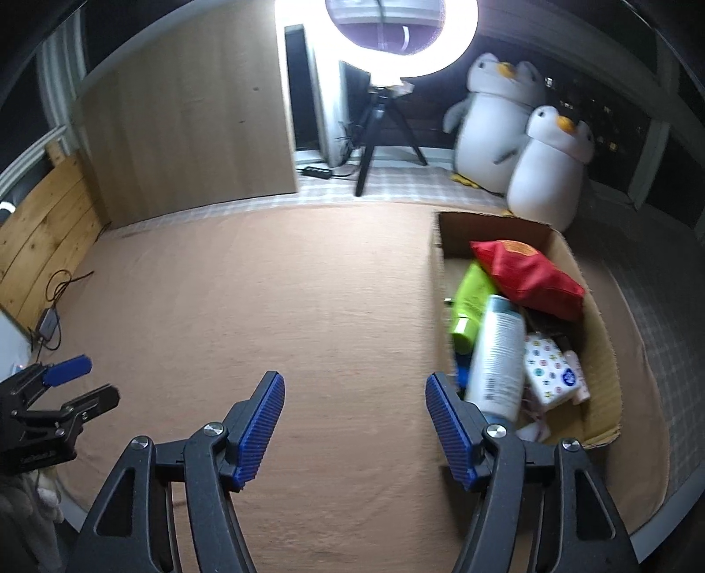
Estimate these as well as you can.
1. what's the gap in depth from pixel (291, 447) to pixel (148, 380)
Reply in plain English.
4.0 cm behind.
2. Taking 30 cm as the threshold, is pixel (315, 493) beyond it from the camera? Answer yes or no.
no
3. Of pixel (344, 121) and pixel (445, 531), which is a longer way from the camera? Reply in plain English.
Pixel (344, 121), by depth.
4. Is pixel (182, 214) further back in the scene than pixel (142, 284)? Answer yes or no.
yes
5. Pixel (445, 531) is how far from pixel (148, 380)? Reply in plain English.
Approximately 35.1 cm.
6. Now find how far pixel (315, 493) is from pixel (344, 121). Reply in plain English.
That's roughly 57.9 cm.
